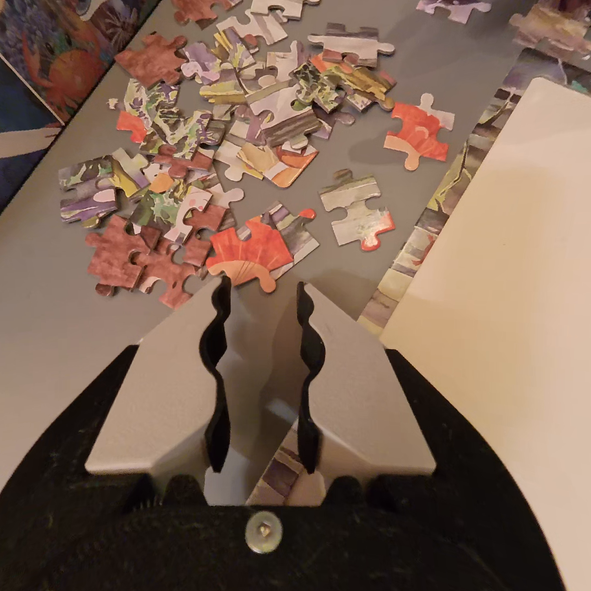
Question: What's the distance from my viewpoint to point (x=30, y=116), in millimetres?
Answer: Approximately 162 millimetres.

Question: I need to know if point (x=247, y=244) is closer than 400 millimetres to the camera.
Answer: yes

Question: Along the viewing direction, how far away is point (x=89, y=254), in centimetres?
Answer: It's about 16.1 centimetres away.

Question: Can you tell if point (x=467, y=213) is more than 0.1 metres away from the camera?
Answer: yes

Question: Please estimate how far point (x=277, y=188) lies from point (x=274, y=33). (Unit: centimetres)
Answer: Close to 10.4 centimetres.

